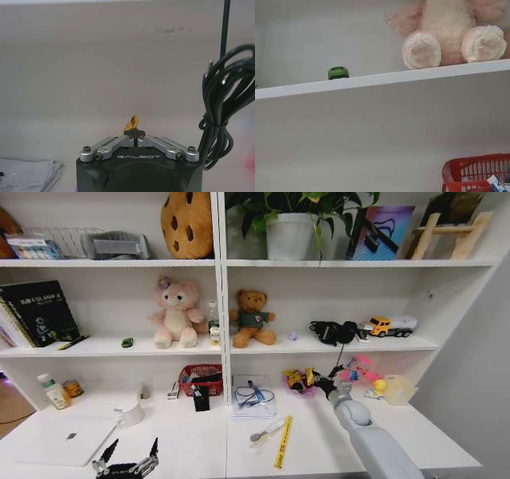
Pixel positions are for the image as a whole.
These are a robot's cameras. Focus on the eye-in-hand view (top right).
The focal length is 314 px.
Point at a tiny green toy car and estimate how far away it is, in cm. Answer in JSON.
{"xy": [337, 73], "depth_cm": 59.4}
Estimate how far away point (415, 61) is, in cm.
55.4
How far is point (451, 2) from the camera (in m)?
0.617
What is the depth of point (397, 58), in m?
0.772
